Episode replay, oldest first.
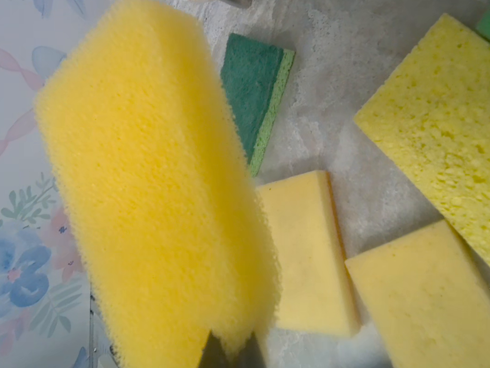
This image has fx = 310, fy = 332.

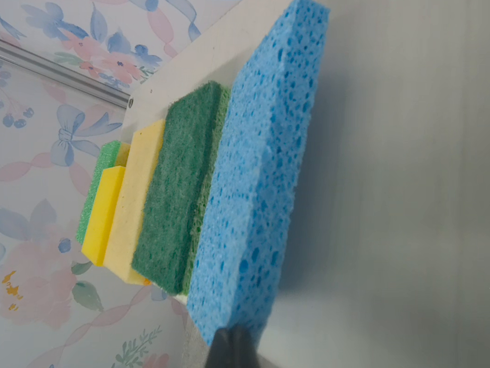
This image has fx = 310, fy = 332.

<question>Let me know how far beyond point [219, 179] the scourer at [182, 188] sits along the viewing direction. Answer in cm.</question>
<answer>4.4 cm</answer>
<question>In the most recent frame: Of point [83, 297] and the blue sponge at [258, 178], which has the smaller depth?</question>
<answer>the blue sponge at [258, 178]</answer>
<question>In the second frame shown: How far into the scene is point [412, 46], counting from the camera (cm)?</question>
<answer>10.8 cm</answer>
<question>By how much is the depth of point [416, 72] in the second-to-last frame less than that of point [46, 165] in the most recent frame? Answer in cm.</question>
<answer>50.3 cm</answer>
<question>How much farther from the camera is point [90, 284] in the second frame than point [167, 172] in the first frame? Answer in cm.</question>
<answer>64.6 cm</answer>
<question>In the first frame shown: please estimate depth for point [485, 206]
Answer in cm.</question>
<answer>17.7 cm</answer>
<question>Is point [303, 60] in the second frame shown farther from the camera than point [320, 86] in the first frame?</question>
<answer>no</answer>
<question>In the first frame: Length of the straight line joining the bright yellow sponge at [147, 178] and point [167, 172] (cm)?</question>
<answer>0.8 cm</answer>
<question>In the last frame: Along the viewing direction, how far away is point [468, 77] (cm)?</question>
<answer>9.2 cm</answer>
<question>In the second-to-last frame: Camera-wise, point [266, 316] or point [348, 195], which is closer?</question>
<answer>point [266, 316]</answer>
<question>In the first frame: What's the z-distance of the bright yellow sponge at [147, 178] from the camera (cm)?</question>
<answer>9.0 cm</answer>
